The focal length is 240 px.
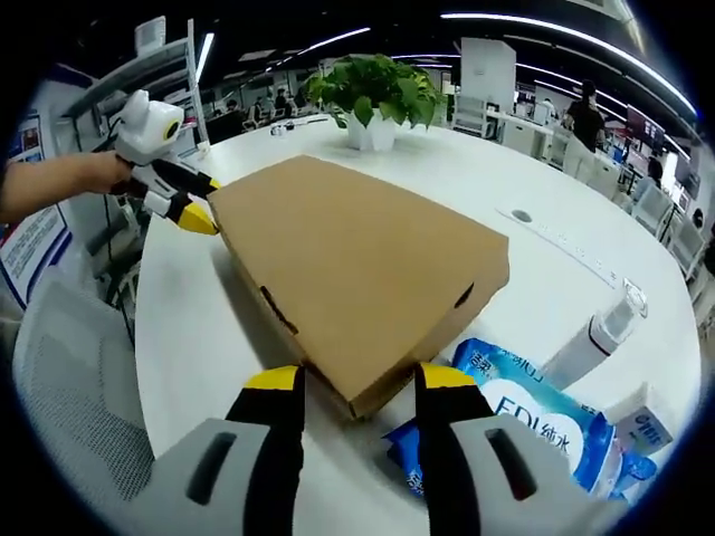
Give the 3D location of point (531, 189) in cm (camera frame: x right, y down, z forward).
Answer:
(40.6, -17.6, 42.5)

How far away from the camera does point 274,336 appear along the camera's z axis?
0.670 ft

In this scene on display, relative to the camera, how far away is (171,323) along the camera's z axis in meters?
0.21

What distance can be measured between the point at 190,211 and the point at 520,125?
3.13 metres

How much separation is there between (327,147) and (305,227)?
0.60 m

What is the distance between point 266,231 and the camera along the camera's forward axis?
169mm

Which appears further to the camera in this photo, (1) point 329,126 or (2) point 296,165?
(1) point 329,126

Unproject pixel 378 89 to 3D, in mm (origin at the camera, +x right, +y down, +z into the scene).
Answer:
(47, -422, 455)

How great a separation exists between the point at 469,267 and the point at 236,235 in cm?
17.2

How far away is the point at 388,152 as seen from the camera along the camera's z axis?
1.941 ft

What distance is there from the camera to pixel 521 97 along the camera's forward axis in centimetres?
325.4

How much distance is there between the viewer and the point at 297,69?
4493 millimetres

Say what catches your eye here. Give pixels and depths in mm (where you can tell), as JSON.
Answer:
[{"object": "white bottle", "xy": [599, 334]}, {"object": "box", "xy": [345, 256], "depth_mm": 140}, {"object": "small carton", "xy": [646, 419]}]

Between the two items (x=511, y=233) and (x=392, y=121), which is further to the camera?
(x=392, y=121)

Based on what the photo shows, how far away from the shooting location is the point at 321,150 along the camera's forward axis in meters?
0.66

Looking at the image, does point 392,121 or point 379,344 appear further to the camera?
point 392,121

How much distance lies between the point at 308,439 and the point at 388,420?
6.1cm

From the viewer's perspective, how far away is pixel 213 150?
1016 mm
